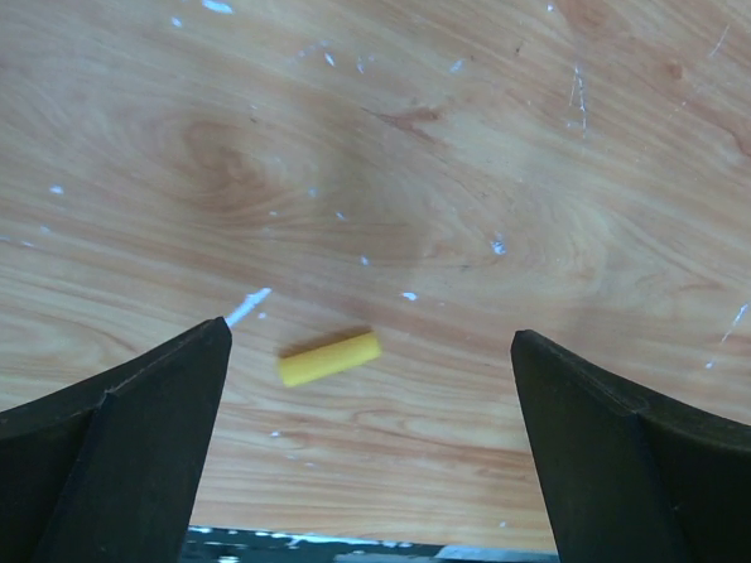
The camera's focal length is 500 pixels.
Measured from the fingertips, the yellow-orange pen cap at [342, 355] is 2 inches away.
